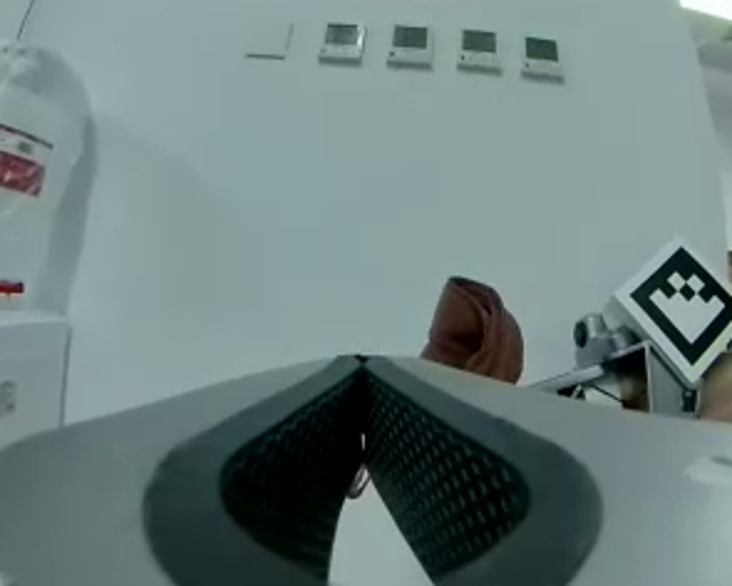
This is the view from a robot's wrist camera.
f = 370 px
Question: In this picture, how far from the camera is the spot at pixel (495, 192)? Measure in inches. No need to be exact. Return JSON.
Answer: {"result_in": 23}

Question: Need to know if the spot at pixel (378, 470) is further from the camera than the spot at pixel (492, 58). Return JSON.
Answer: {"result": false}

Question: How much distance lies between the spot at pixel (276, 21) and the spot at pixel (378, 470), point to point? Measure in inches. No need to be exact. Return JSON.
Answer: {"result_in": 31}

